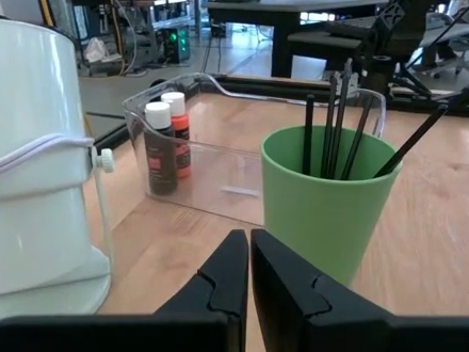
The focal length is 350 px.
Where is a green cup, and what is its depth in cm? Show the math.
Location: (322, 212)
Opposite edges: (262, 168), (377, 218)
Size in the image = √((377 - 262)² + (218 - 168)²) = 125 px
Physical size ≈ 7.4 cm
Depth = focal length · physical size / size in the image = 350 · 7.4 / 125 = 20.7 cm
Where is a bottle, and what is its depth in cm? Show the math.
Location: (161, 157)
Opposite edges: (155, 103), (165, 194)
Size in the image = √((165 - 155)² + (194 - 103)²) = 92 px
Physical size ≈ 9.9 cm
Depth = focal length · physical size / size in the image = 350 · 9.9 / 92 = 37.7 cm
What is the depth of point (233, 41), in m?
4.808
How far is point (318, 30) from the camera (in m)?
1.083
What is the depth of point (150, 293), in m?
0.275
